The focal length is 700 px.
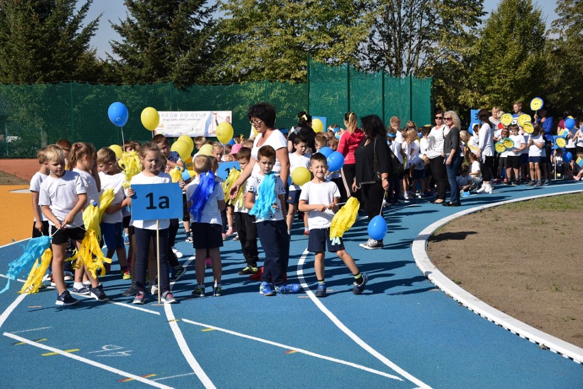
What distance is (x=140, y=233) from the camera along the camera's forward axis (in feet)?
26.1

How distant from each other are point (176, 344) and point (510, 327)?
10.5 feet

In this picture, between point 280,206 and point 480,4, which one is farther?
point 480,4

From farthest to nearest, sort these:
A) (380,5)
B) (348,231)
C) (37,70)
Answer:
(380,5) > (37,70) > (348,231)

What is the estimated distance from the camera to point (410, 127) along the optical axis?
732 inches

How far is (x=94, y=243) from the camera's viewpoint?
805 centimetres

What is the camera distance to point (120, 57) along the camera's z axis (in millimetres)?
41938

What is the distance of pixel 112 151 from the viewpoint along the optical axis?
9.41 m

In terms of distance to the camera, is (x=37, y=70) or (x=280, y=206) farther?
(x=37, y=70)

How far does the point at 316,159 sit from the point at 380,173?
2.93 meters

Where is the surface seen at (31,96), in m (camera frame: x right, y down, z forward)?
(-9.74, -3.69, 26.19)

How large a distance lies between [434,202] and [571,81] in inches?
1665

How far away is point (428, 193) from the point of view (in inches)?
765

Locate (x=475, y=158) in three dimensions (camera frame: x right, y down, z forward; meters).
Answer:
(5.15, -1.02, 19.61)

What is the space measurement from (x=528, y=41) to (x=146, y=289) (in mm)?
47693

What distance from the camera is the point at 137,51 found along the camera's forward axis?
4134 cm

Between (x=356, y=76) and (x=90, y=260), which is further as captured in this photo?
(x=356, y=76)

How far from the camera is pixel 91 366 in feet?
19.5

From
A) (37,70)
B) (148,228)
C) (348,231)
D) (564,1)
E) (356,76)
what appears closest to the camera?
(148,228)

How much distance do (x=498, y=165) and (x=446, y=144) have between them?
26.4ft

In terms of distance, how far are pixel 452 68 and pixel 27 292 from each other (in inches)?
1867

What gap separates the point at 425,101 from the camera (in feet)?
99.1

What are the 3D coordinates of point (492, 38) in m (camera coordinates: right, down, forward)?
(14.44, -11.22, 50.31)
